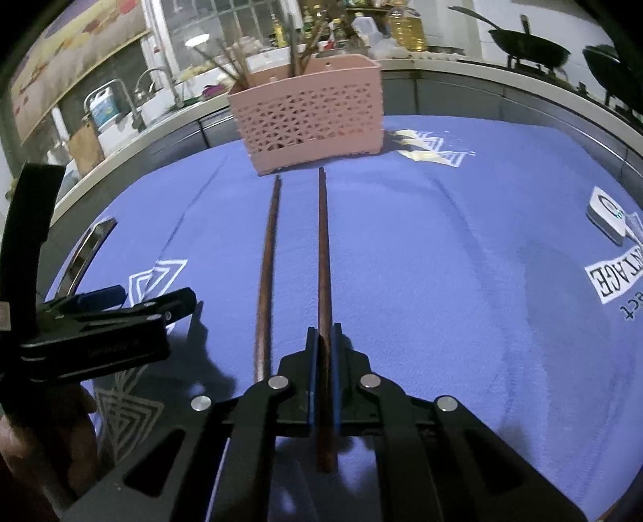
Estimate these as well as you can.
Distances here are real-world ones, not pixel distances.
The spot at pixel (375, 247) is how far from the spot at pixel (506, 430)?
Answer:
Approx. 5.3 inches.
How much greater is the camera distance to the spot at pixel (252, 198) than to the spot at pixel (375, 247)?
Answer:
Approx. 2.8 inches.
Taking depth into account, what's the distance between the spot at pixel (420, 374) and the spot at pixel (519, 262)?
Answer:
Approx. 4.2 inches.
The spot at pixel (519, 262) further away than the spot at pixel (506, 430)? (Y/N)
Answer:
Y.
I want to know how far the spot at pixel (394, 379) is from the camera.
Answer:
Approx. 4.2 inches.
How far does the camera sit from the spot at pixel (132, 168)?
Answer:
Approx. 21.1 inches.
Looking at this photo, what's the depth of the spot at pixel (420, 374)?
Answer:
Approx. 4.2 inches.
